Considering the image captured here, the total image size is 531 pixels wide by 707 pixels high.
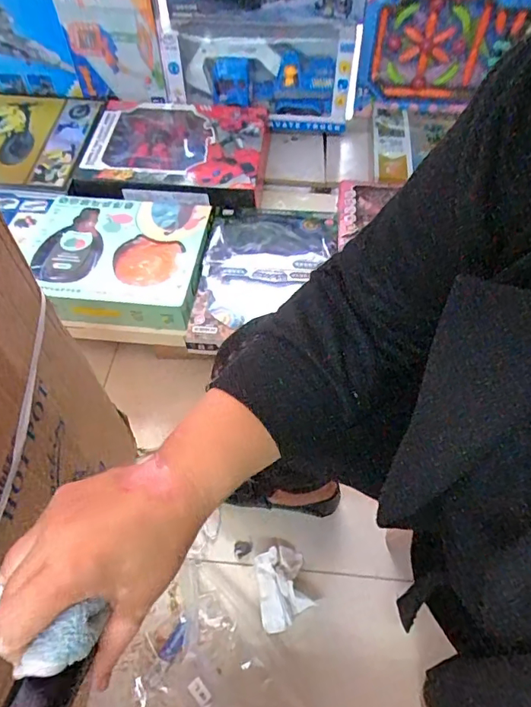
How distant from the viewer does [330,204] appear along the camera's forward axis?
4.218 ft

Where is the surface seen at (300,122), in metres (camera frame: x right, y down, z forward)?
(0.099, -0.650, 1.367)

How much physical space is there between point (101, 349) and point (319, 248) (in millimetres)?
526

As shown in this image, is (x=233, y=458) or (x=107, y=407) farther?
(x=107, y=407)

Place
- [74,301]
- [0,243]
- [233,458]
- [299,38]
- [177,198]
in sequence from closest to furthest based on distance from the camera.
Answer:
1. [233,458]
2. [0,243]
3. [74,301]
4. [177,198]
5. [299,38]

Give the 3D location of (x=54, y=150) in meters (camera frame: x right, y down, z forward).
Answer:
(-0.525, -0.504, 1.213)

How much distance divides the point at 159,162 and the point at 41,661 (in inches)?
44.94

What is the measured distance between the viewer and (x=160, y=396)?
1037mm

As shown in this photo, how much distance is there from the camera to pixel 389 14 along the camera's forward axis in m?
1.275

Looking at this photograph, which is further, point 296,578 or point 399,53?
point 399,53

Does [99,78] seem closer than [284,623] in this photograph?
No

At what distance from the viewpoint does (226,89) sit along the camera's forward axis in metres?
1.395

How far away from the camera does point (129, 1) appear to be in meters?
1.196

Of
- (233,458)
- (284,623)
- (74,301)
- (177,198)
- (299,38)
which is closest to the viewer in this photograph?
(233,458)

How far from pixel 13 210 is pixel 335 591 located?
3.356 ft

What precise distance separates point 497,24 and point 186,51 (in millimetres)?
815

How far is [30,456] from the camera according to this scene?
489 mm

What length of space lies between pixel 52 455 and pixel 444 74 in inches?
55.73

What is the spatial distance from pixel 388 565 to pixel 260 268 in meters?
0.618

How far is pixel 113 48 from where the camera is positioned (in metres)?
1.263

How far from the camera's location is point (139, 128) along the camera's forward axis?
4.319 feet

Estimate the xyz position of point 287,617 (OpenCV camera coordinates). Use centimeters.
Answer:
(3.4, 40.3, 74.2)

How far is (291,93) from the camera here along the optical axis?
1320 millimetres
